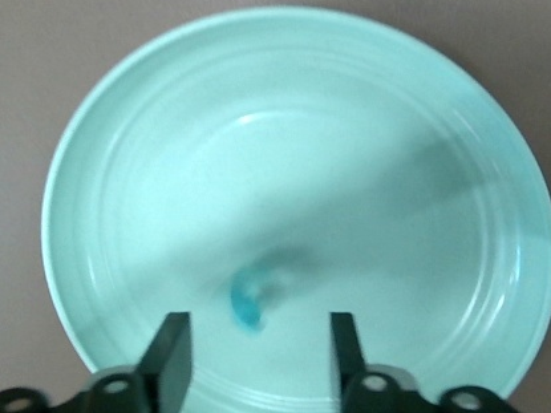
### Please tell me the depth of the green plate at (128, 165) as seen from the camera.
~21 cm.

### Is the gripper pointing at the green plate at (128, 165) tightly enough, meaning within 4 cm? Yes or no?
No.

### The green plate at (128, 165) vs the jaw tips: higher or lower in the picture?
Higher.

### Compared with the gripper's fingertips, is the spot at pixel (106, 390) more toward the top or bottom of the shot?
Bottom.

